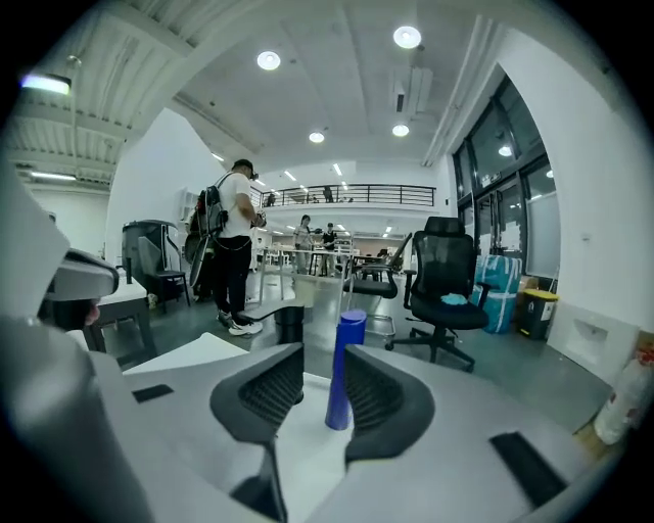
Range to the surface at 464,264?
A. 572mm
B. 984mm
B
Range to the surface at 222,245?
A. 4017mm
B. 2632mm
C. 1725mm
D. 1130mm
D
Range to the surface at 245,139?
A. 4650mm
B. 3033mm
A
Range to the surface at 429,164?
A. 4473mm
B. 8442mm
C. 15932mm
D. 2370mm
A
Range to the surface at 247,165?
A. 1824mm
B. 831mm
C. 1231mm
C
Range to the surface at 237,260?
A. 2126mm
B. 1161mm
B
